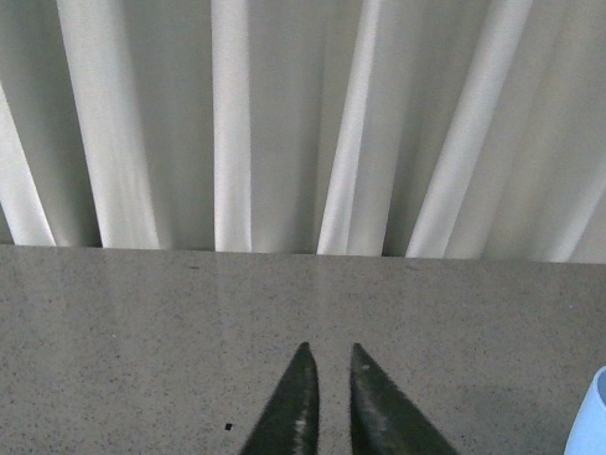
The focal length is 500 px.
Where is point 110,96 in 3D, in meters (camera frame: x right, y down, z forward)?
(-0.212, -0.144, 0.541)

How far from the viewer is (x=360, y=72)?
51.6 centimetres

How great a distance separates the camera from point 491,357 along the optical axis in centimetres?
50.4

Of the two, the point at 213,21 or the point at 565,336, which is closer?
the point at 213,21

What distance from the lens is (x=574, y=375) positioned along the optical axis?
1.604ft

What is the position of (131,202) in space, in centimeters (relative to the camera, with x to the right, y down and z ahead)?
(-21.6, -3.1, 61.8)

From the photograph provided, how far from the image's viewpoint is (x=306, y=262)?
0.643 meters

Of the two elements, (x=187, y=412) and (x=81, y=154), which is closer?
(x=187, y=412)

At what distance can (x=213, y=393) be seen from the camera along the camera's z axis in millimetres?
443

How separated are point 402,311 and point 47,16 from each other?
51.0cm

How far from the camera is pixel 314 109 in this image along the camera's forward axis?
0.593 metres

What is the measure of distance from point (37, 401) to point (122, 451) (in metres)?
0.103

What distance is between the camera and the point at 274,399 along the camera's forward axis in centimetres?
7.9

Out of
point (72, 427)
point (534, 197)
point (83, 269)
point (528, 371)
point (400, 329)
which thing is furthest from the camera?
point (534, 197)

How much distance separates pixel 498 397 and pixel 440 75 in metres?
0.352

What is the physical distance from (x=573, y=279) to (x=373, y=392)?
0.649 meters

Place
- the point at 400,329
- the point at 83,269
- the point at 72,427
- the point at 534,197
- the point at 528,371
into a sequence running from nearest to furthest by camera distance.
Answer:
the point at 72,427 < the point at 528,371 < the point at 400,329 < the point at 83,269 < the point at 534,197

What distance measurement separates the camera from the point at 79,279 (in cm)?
58.6

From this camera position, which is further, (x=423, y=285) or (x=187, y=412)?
(x=423, y=285)

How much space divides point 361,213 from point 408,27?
22.1 centimetres

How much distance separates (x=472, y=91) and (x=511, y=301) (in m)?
0.247

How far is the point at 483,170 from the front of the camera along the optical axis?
604 millimetres

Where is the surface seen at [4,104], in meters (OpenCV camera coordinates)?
(-0.328, -0.135, 0.532)
